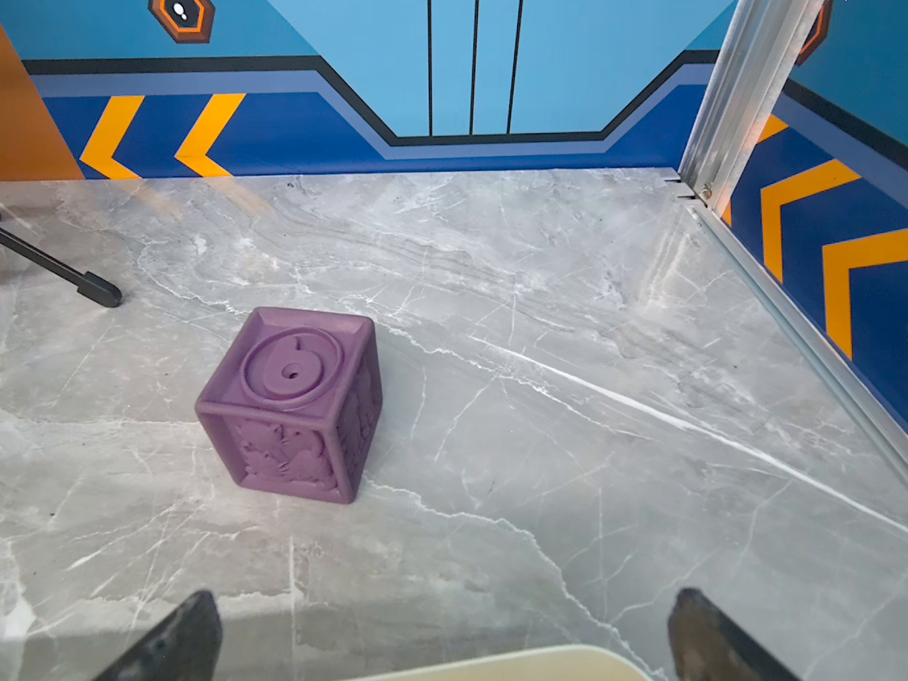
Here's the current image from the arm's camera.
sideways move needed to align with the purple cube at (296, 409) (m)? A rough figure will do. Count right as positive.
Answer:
-0.06
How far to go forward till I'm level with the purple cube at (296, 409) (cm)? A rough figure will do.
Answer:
8
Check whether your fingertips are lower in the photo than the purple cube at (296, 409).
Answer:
yes
